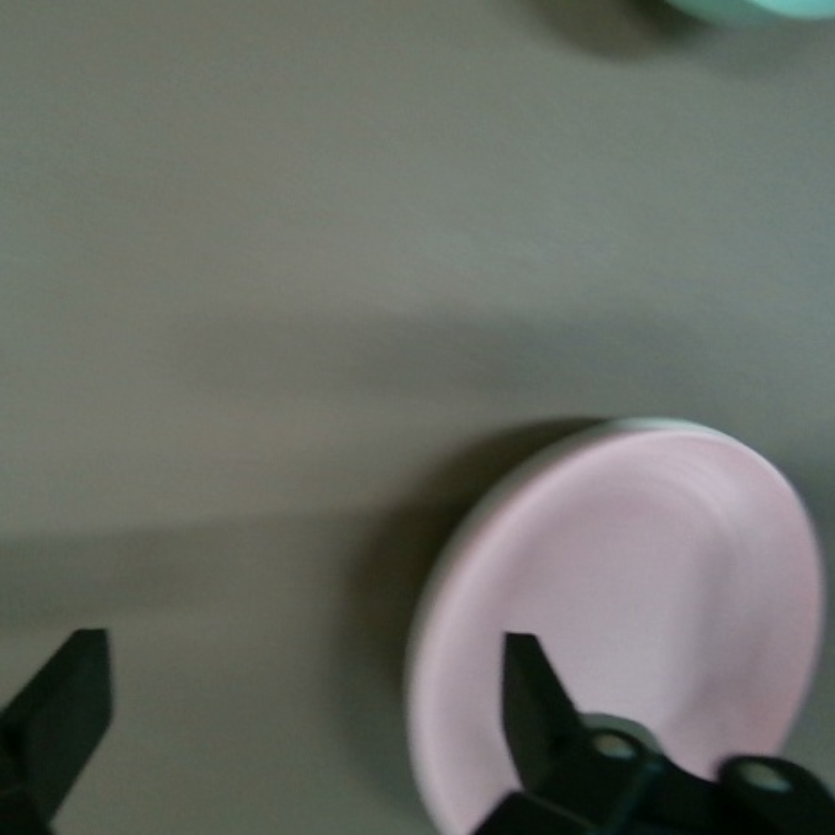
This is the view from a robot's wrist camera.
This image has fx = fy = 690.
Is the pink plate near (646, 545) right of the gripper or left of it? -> right
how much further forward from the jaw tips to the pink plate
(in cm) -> approx. 12.8 centimeters
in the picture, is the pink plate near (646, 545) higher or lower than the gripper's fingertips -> higher
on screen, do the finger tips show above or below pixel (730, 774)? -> above
